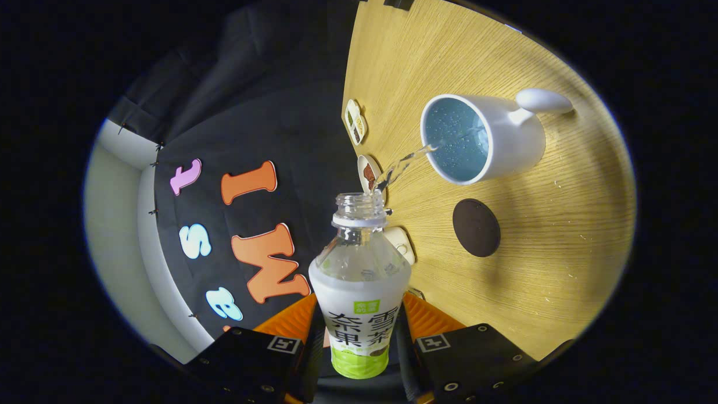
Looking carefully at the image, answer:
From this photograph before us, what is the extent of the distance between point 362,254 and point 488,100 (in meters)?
0.152

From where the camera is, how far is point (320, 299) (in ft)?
0.325

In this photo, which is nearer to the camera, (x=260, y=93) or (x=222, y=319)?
(x=222, y=319)

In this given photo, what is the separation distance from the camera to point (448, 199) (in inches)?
12.10

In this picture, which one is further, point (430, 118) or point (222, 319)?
point (222, 319)

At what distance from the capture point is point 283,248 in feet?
2.415

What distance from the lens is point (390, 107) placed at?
39.4cm

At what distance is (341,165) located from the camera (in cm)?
82.6

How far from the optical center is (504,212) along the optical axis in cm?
19.0

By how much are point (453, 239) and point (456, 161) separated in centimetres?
20.7

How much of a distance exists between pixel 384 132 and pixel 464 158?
0.353 metres

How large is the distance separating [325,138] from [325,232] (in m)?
0.496

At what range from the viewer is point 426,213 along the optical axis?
0.393 m

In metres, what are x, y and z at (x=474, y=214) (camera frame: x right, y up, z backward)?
(0.171, -0.019, -0.244)

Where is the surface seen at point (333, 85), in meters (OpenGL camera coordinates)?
(-0.152, 0.794, -0.917)

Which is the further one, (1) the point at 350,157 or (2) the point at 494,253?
(1) the point at 350,157

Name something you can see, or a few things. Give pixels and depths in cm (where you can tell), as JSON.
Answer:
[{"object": "juice bottle", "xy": [359, 297], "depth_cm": 8.6}, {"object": "desk", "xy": [564, 256]}, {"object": "white cup", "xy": [509, 140], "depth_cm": 9.2}, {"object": "dark coaster", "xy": [476, 226], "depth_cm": 24.4}]

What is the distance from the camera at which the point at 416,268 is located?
20.60 inches
